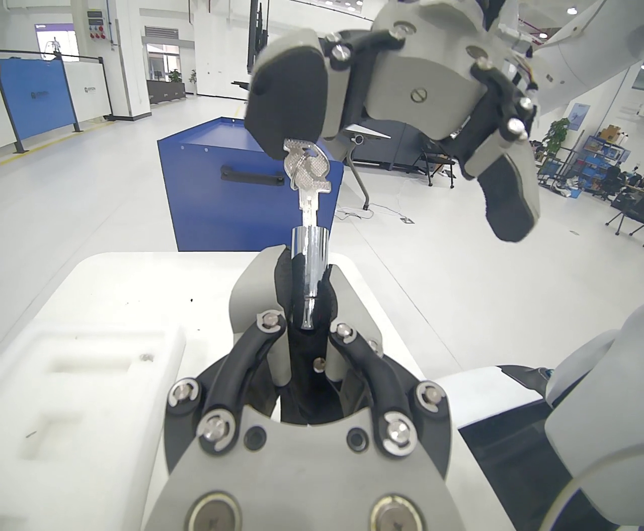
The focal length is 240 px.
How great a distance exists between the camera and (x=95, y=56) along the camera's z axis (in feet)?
12.868

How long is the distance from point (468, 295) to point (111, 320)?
77.16 inches

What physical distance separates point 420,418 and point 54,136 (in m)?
5.726

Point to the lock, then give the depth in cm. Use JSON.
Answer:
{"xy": [309, 262], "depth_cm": 11.9}

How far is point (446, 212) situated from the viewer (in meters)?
2.991

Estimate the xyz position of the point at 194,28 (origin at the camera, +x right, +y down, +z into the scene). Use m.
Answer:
(-2.658, -5.674, 5.211)

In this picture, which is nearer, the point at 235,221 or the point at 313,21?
the point at 235,221

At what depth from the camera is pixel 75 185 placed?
2200 millimetres

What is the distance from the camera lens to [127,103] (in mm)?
4500

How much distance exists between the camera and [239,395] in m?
0.069

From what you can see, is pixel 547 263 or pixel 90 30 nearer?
pixel 547 263

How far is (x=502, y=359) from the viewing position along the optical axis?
4.143ft

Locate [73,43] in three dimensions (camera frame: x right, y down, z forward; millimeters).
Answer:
(-4200, -4057, 3676)

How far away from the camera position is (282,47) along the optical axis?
0.291 feet

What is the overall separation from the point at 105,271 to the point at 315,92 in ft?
1.794

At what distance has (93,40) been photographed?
12.346ft

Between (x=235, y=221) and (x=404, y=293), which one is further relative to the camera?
(x=404, y=293)

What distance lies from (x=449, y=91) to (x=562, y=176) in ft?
25.549

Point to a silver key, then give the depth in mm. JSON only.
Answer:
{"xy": [307, 171], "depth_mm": 124}
